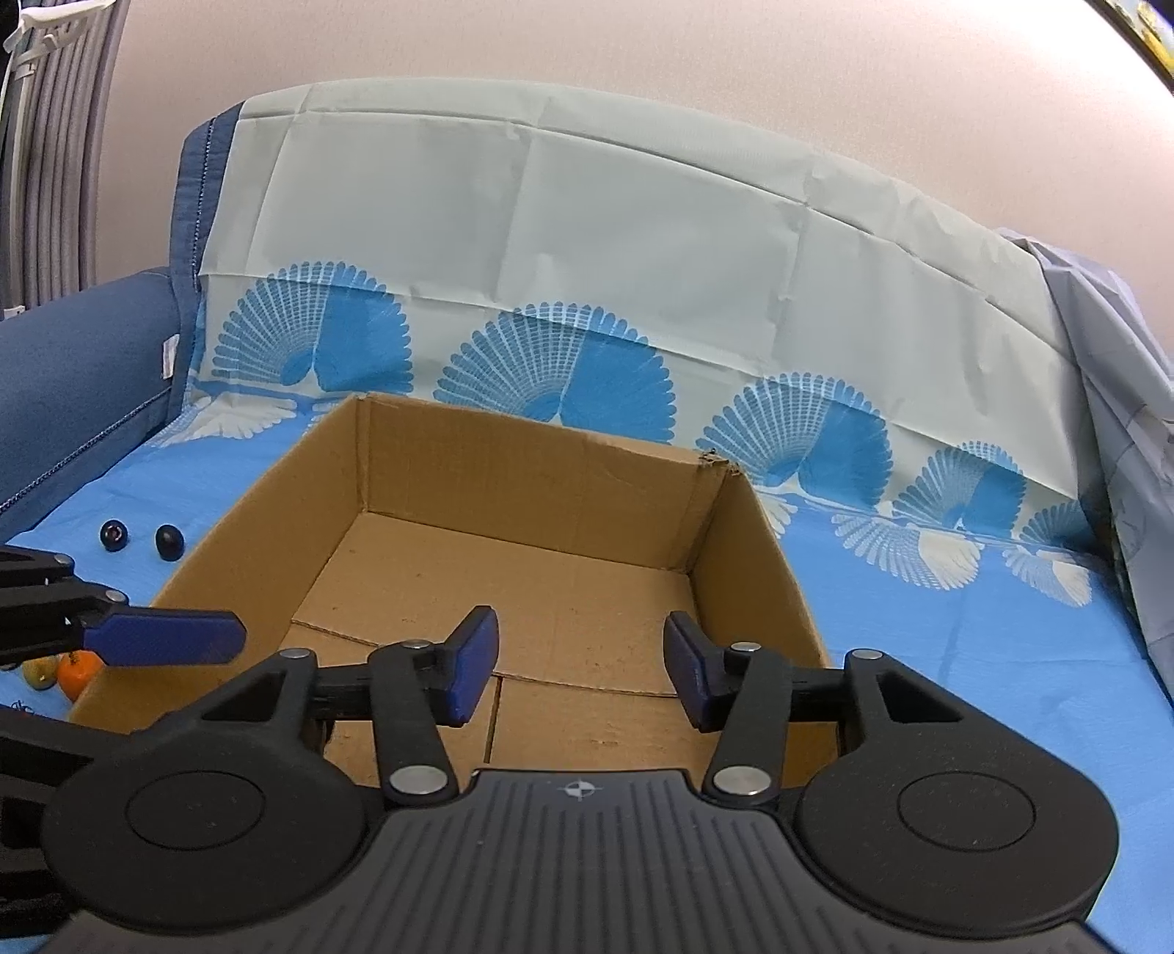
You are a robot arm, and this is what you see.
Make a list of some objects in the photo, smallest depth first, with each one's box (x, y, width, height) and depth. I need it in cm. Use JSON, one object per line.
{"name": "dark purple fruit", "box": [100, 520, 29, 33], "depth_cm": 32.8}
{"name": "dark purple fruit", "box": [155, 524, 30, 37], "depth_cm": 34.4}
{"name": "brown cardboard box", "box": [73, 396, 753, 383], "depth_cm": 41.3}

